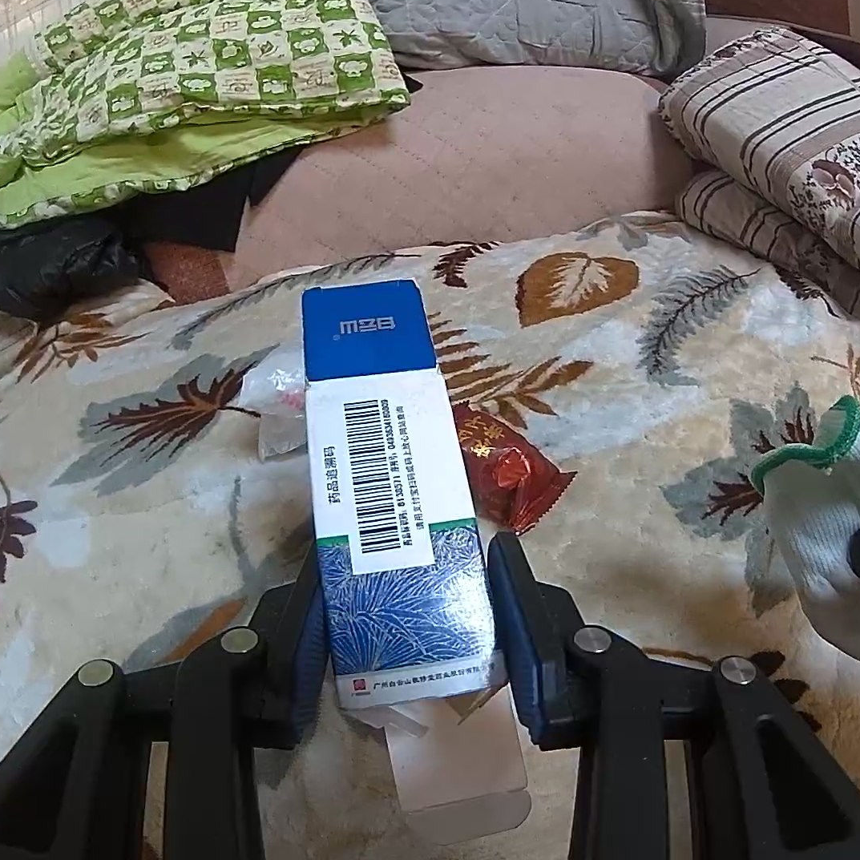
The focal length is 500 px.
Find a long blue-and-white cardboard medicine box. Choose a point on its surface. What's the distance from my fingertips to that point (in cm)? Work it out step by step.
Where the fingertips would meet: pixel (415, 547), depth ≈ 13.1 cm
Long blue-and-white cardboard medicine box: pixel (400, 549), depth ≈ 9.9 cm
Ahead = object depth − fingertip depth = 9.9 − 13.1 = -3.2 cm
Right of the fingertips ≈ -0.3 cm
Down from the fingertips ≈ -0.8 cm
Total distance = √(ahead² + right² + down²) = √((-3.2)² + (-0.3)² + (-0.8)²) = 3.3 cm
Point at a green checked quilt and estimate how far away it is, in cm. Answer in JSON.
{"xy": [240, 46], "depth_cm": 37.0}
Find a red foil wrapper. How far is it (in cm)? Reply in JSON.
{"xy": [515, 484], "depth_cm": 20.9}
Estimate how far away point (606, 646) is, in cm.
7.0
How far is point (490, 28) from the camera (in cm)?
49.5
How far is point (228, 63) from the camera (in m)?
0.38
